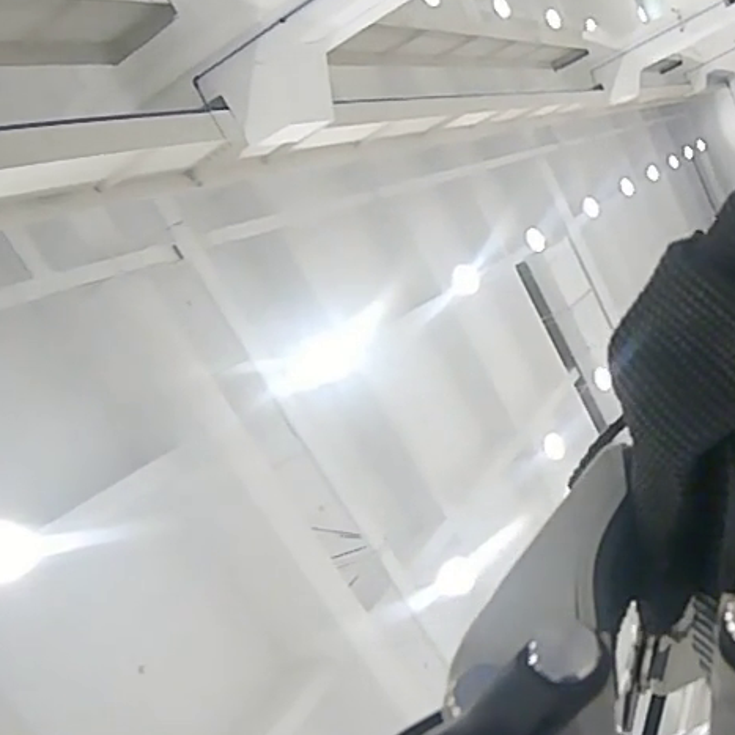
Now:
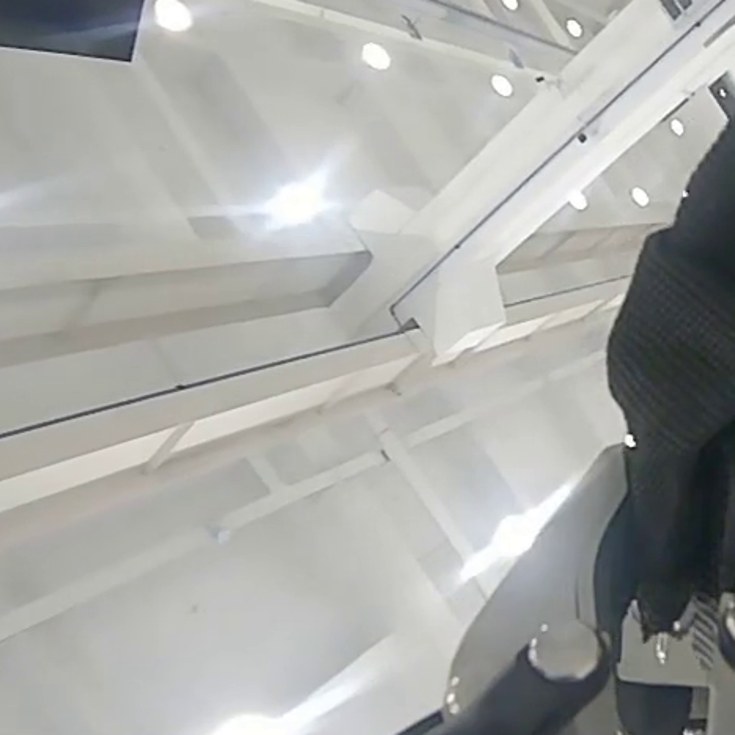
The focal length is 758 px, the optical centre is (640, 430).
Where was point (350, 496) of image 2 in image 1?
[134, 293]
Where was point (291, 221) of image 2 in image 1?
out of view
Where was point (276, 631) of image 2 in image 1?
[39, 435]
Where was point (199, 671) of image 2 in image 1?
out of view
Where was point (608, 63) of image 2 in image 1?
out of view
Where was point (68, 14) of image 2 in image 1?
out of view
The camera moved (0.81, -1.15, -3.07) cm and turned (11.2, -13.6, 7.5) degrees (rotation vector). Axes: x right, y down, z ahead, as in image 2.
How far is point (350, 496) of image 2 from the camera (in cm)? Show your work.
Same point in image 1: (134, 293)
Lens distortion: too large to triangulate
Depth ~ 548.0 cm
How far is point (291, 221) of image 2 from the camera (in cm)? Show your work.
Same point in image 1: out of view, so can't triangulate
Depth ~ 565.0 cm
